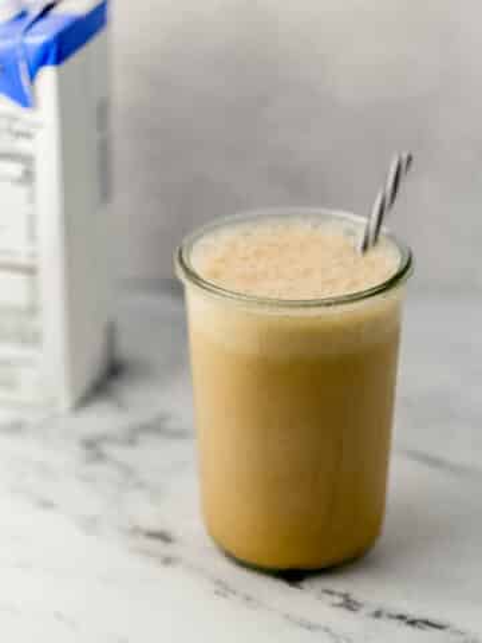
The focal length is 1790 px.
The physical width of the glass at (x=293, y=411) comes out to 7 cm.
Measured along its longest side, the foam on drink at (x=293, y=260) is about 8 cm.
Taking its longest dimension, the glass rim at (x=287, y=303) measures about 9 cm.
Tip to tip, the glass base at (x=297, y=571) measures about 6 cm.
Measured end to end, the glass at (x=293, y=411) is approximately 13 cm.
